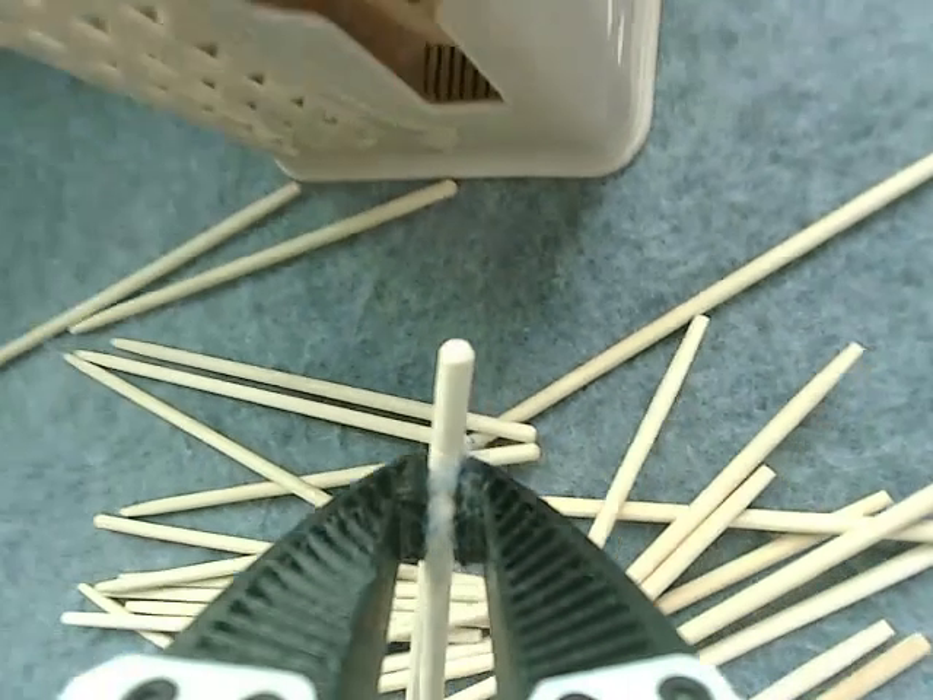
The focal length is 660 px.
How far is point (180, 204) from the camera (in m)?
0.280
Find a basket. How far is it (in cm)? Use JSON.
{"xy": [561, 88], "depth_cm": 15.8}
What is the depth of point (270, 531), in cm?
25.9
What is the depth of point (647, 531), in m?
0.207
